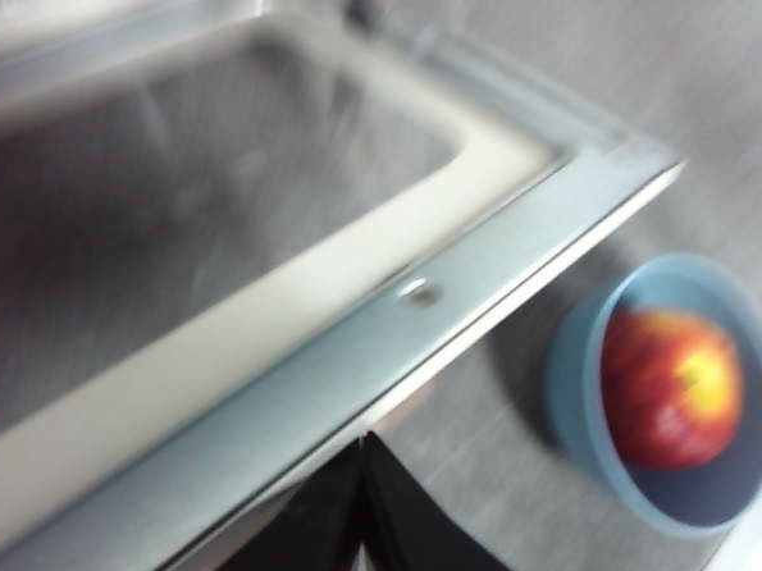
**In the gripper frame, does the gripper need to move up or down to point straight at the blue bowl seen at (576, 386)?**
Down.

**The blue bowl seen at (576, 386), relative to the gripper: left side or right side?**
right

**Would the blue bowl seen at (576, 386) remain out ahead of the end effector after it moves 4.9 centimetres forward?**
Yes.

